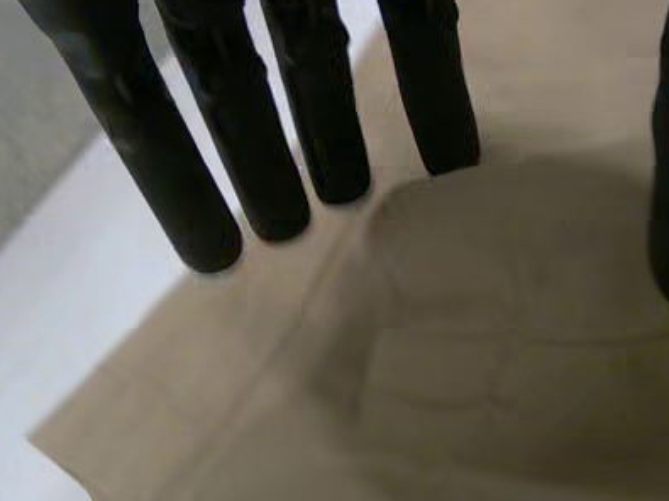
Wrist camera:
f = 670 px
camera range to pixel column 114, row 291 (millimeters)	342
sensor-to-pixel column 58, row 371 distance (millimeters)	327
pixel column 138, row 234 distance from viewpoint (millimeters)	372
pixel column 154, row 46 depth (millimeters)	564
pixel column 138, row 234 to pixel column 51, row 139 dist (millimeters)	221
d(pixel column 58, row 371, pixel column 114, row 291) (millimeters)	46
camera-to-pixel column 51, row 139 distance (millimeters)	547
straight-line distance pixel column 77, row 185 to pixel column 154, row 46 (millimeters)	135
